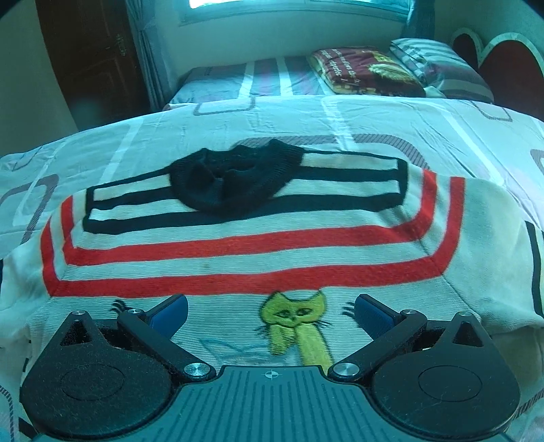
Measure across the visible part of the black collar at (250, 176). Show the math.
Real size ≈ 14.2 cm
Opposite edges: (171, 187), (297, 171)
Size in the image = √((297 - 171)² + (187 - 171)²) = 127 px
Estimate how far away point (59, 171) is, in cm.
33.6
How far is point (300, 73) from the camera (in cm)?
120.9
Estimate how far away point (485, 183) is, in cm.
21.5
